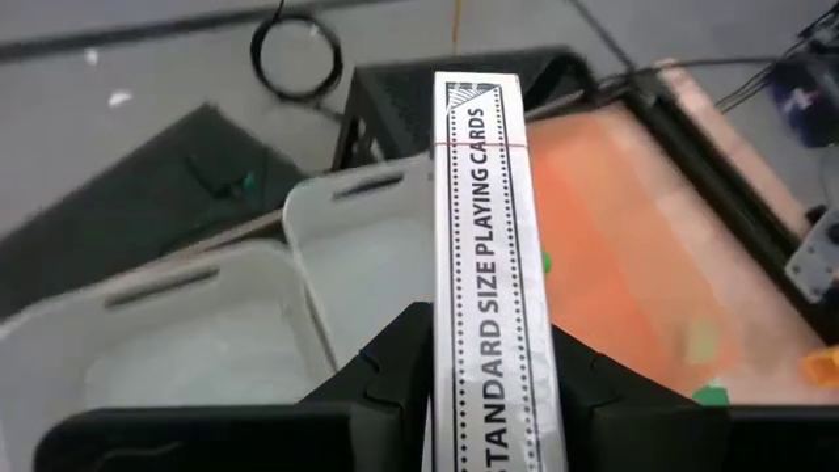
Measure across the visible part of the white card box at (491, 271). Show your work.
True span ≈ 1.7 cm
Edge pixels: (436, 271), (542, 271)
Apparent span = 542 − 436 = 106 px
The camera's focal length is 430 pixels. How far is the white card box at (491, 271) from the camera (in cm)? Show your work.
Distance = focal length × true span / apparent span = 430 × 1.7 / 106 = 6.9 cm
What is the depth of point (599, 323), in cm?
39.2
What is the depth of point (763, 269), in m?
0.503
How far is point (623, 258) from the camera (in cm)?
42.8
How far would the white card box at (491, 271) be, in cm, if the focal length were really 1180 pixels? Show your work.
Distance = focal length × true span / apparent span = 1180 × 1.7 / 106 = 18.9 cm
